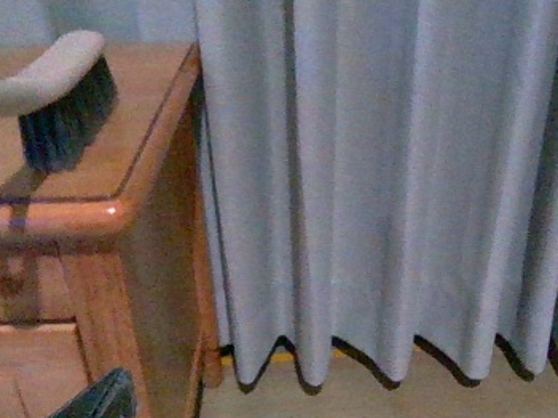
| distance between the surface at x=7, y=161 and the surface at x=413, y=297 | 55.5 cm. |
| depth to the surface at x=413, y=297 | 84.5 cm. |
| lens-to-surface at x=217, y=334 distance | 91.0 cm. |
| closer to viewer the surface at x=31, y=343 vs the surface at x=295, y=335 | The surface at x=31, y=343. |
| Euclidean the surface at x=104, y=356–the surface at x=295, y=335 | 49.2 cm. |
| farthest of the surface at x=326, y=307 and the surface at x=104, y=356 | The surface at x=326, y=307. |
